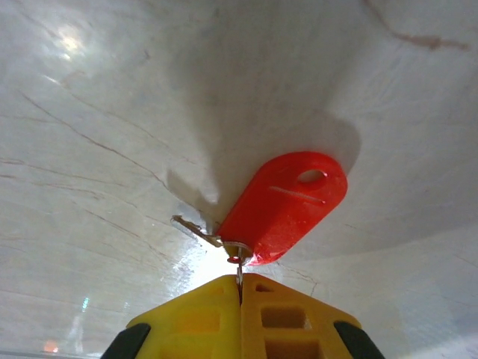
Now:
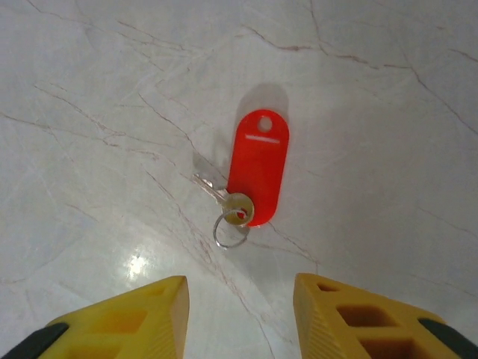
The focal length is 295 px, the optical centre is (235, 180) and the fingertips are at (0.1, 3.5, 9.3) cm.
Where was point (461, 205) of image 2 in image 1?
out of view
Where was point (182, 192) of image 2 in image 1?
[153, 233]
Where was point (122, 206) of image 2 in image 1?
[58, 240]
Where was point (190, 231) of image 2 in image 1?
[167, 261]
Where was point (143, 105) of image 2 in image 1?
[45, 119]
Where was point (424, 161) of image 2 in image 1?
out of view
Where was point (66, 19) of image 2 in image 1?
out of view
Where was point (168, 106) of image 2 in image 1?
[105, 127]
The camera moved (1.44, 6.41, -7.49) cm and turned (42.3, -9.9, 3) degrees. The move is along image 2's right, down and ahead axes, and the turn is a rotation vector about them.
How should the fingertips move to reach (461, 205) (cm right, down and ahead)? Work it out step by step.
In image 1: out of view, so can't triangulate
Depth: about 11.7 cm
Right of the camera = (x - centre x) * depth / focal length = (461 - 235) * 11.7 / 295 = 9.0 cm
Down from the camera = (y - centre y) * depth / focal length = (205 - 180) * 11.7 / 295 = 1.0 cm
Offset = (right, down, depth) - fingertips = (9.0, 1.0, 11.7) - (0.1, 3.5, 9.3) = (8.9, -2.5, 2.4) cm
If I closed now, would that point be between the fingertips? no
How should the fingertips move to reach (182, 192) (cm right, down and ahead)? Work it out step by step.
In image 1: (153, 233)
Lens distortion: small
Corrected for the turn = (153, 233) rotated by (-42.3, 9.9, -3) degrees = (189, 559)
Disparity in y = 559 - 192 = 367 px
Pixels from centre = 559 - 180 = 379 px
Depth = (focal length * move down - pixels from centre * move ahead) / disparity = (295 * 6.41 - 379 * (-7.49)) / 367 = (1890.95 - (-2838.71)) / 367 = 4729.66 / 367 = 12.9 cm
Right of the camera = (x - centre x) * depth / focal length = (182 - 235) * 12.9 / 295 = -2.3 cm
Down from the camera = (y - centre y) * depth / focal length = (192 - 180) * 12.9 / 295 = 0.5 cm
Offset = (right, down, depth) - fingertips = (-2.3, 0.5, 12.9) - (0.1, 3.5, 9.3) = (-2.4, -3.0, 3.6) cm
If I closed now, would that point be between the fingertips? no
